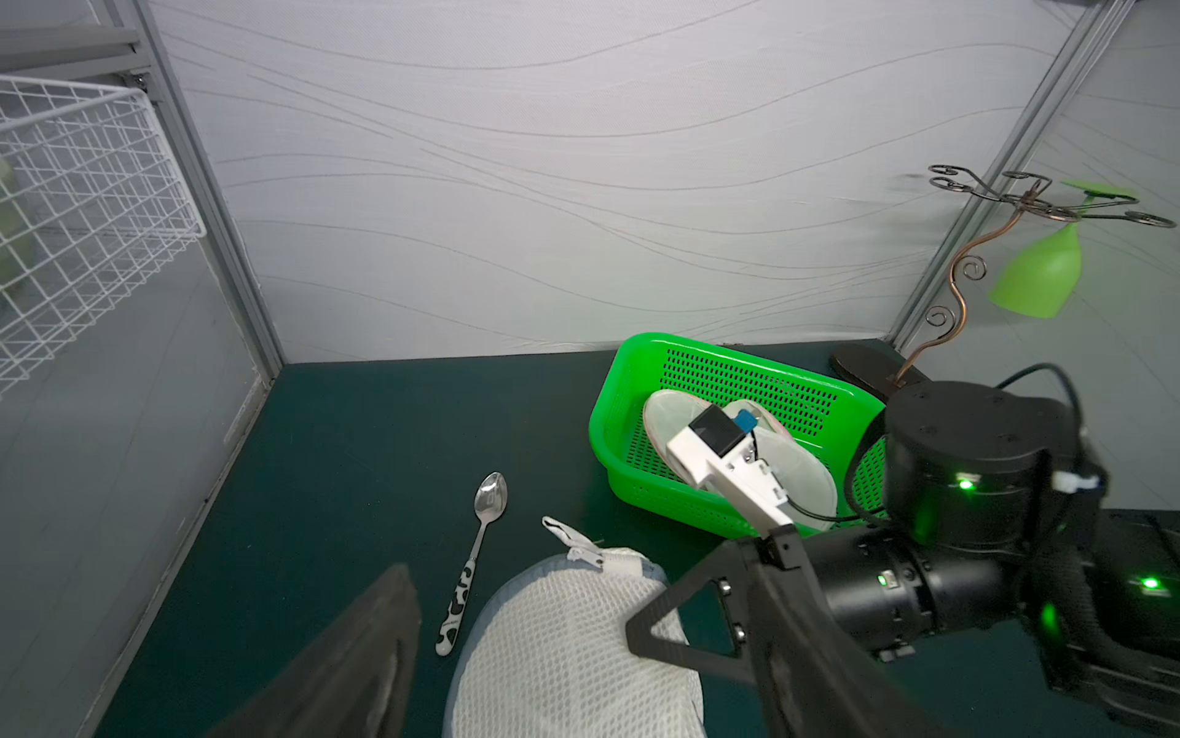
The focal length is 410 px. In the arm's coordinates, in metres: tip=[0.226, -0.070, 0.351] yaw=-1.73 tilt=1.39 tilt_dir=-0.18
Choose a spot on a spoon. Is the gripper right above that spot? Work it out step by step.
Spoon: at (488, 505)
Spot straight below the gripper: below the image
Error right in the image ≈ -0.078 m
Error up in the image ≈ 0.237 m
Image right, in the arm's axes = (cos(yaw), sin(yaw)) = (cos(-1.73), sin(-1.73)) = (-0.159, -0.987)
Image up, in the arm's axes = (-sin(yaw), cos(yaw)) = (0.987, -0.159)
Move = error right × image right + error up × image up = -0.078 × (-0.159, -0.987) + 0.237 × (0.987, -0.159) = (0.246, 0.039) m
New position = tip + move = (0.226, -0.070) + (0.246, 0.039) = (0.472, -0.031) m
Length of the move = √(0.246² + 0.039²) = 0.249 m
Lined up (within 0.02 m)? 0.249 ≥ 0.02, so no
